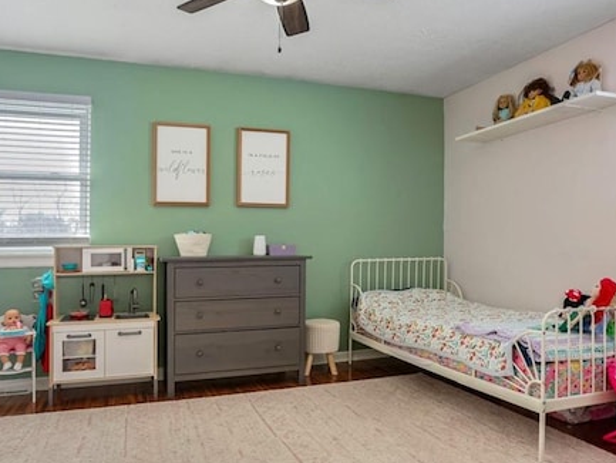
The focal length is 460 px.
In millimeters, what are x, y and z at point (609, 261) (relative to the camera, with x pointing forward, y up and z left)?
(3503, -224, -2187)

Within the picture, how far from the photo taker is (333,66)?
4219 mm

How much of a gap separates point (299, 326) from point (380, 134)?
2.25 metres

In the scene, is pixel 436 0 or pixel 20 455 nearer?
pixel 20 455

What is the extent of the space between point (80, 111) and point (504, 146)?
3.83 metres

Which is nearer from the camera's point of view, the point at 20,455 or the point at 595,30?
the point at 20,455

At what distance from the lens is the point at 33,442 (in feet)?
8.44

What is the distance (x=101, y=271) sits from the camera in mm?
3518

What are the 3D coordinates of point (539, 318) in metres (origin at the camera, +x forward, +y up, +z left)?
(3.60, -0.67, -1.76)

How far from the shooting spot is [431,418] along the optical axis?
3.17 m

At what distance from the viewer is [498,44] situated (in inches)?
152

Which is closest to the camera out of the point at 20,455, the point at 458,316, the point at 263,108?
the point at 20,455

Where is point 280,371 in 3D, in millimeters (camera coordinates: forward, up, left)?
(3913, -1215, 241)

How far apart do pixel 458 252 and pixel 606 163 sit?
5.71 feet

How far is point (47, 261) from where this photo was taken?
3.64 m

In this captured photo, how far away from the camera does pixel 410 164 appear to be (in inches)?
200

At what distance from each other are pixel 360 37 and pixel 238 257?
6.48 ft

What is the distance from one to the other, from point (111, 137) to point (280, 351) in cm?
237

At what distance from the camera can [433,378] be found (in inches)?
162

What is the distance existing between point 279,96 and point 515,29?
2.05 m

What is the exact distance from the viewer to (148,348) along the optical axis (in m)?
3.50

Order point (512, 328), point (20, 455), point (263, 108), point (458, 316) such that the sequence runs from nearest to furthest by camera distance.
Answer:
point (20, 455), point (512, 328), point (458, 316), point (263, 108)
